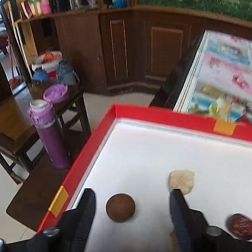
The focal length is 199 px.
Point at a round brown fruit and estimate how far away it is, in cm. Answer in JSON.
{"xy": [120, 207], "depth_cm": 15.2}
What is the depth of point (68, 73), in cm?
142.2
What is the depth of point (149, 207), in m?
0.170
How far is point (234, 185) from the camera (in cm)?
17.8
